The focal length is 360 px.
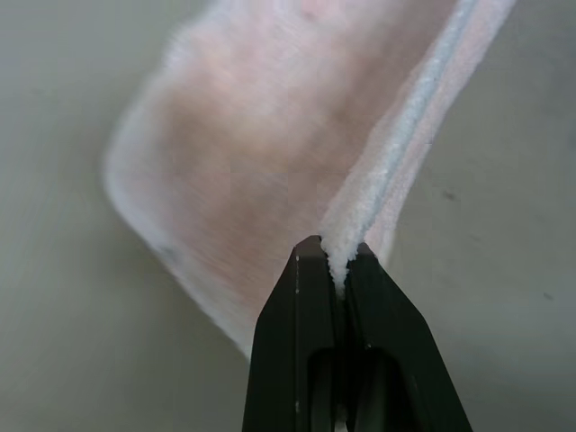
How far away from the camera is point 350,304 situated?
0.067 meters

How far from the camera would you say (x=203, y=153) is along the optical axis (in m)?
0.176

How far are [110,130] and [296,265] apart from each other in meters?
0.149

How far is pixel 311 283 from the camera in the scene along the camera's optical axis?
0.069 meters

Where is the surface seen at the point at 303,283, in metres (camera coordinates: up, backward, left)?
(-0.013, -0.069, -0.003)

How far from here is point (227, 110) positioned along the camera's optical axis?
184 millimetres

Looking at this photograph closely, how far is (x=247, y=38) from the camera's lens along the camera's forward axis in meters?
0.195

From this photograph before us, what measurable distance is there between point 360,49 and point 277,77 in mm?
51

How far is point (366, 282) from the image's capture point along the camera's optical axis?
0.229 ft

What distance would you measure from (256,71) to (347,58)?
2.04 inches

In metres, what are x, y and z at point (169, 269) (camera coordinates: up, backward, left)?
(-0.023, -0.158, 0.053)

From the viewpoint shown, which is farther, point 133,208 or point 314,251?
point 133,208

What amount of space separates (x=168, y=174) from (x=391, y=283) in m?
0.134

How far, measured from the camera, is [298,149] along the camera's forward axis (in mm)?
178

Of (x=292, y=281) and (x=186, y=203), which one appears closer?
(x=292, y=281)

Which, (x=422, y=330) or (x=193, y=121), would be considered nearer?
(x=422, y=330)

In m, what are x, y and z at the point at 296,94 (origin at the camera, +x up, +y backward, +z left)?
(0.067, -0.189, -0.004)

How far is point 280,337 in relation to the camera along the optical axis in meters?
0.061

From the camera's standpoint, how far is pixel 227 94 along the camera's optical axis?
0.186 m

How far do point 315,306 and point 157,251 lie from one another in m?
0.116

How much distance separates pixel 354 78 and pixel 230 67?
2.65 inches
